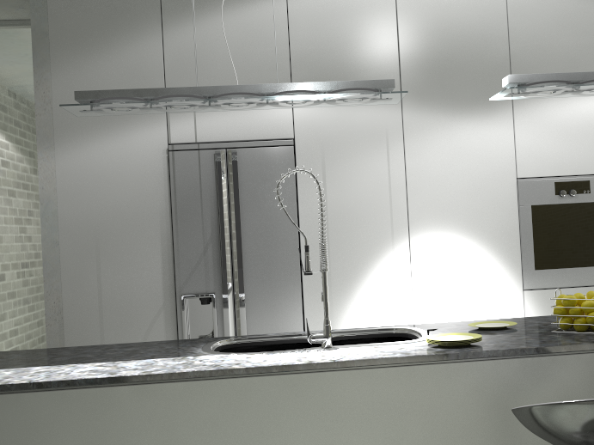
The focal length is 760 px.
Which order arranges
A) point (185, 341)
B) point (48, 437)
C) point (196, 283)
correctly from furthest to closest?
point (196, 283) > point (185, 341) > point (48, 437)

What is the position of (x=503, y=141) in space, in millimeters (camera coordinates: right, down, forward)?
(1286, -507, 4687)

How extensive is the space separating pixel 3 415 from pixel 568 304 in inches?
85.8

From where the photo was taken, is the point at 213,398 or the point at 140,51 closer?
the point at 213,398

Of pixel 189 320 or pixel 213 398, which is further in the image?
pixel 189 320

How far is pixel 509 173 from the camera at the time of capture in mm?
4686

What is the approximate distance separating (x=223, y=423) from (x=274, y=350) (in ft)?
2.16

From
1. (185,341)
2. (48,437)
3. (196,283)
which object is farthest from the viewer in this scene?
(196,283)

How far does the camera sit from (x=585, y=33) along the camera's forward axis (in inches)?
186

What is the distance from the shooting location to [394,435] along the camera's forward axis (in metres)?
2.74

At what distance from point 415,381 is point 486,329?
2.31 feet

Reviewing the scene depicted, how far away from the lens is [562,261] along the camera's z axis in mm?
4681

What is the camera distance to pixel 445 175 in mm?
4674

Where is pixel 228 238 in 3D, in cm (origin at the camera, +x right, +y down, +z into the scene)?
(-41, 9, 458)

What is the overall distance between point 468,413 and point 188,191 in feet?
7.91

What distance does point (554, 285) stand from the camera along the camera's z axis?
4674mm

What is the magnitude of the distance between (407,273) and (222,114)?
1486 millimetres

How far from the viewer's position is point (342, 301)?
4646 millimetres

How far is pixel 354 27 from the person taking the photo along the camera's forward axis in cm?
468

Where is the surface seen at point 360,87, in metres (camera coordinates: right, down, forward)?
(0.29, -0.61, 3.41)

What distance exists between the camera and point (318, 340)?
3.05 metres

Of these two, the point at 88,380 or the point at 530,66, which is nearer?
the point at 88,380

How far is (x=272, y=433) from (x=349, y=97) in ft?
4.90
